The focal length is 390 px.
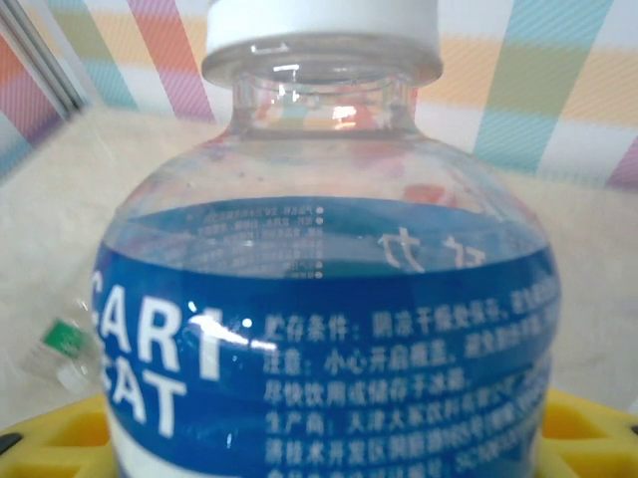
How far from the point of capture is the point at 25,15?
66.5cm

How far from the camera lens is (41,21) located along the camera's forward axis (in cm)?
66.6

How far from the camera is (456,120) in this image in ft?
1.736

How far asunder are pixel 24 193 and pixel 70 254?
17.9 cm

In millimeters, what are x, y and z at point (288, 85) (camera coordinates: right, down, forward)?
(-5, -31, 78)

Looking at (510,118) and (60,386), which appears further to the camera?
(510,118)

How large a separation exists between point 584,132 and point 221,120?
21.37 inches

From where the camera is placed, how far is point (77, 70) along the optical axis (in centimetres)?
72.9

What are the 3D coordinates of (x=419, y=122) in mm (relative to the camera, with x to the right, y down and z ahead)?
(148, -166, 552)

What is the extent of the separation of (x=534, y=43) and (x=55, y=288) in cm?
63.8

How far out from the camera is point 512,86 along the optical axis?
1.535 feet

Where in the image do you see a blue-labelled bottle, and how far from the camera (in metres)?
(329,309), 0.049 metres

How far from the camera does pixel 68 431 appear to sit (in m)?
0.064

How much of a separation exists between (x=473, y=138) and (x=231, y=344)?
22.24 inches

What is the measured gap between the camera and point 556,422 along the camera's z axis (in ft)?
0.214

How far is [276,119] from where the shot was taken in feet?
0.269

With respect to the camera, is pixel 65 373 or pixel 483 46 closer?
pixel 65 373

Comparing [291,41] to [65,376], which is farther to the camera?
[65,376]
